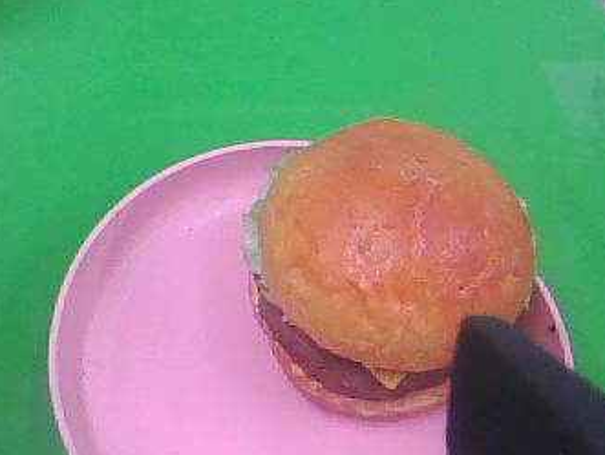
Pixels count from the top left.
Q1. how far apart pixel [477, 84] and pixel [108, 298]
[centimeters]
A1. Straight line: 23.7 centimeters.

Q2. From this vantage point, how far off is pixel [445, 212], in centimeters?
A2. Looks like 32.5 centimeters.

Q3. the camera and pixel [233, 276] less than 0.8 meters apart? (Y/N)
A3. Y

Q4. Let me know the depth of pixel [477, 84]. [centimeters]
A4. Somewhere near 51.0 centimeters.

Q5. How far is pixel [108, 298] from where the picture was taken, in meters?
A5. The camera is 0.404 meters from pixel [108, 298].

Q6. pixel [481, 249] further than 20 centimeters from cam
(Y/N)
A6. Y

